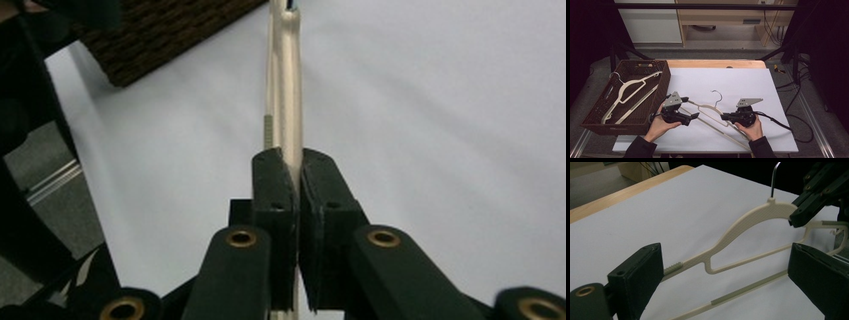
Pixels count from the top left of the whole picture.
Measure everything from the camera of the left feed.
What is the distance between the camera and the surface at <361, 283> (m)? Reply in plain English.
Answer:
0.067 m, roughly.
Taking 0.5 m as the threshold, is the surface at <471, 24> beyond it from the camera?
Answer:
no
In this image, is the surface at <106, 191> over 0.2 m away from the camera?
Answer:
yes
From the camera, how far is the surface at <317, 92> (m)? Reply in plain English.
Answer:
The depth is 0.293 m.
Does the surface at <164, 72> or the surface at <171, 227> sit farther from the camera? Reply in plain English.
Answer:
The more distant is the surface at <164, 72>.
